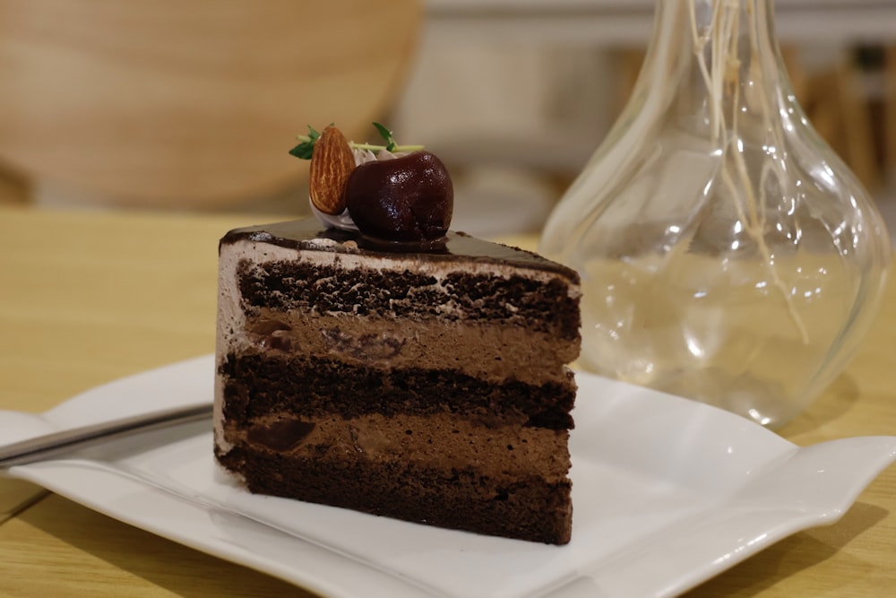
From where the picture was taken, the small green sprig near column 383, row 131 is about 40.4 centimeters away.
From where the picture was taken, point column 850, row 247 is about 40.7 centimeters away.
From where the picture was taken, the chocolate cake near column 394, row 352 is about 37.7 centimeters away.
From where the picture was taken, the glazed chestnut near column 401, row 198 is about 37.4 centimeters away.
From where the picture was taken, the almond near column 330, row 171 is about 38.7 centimeters away.
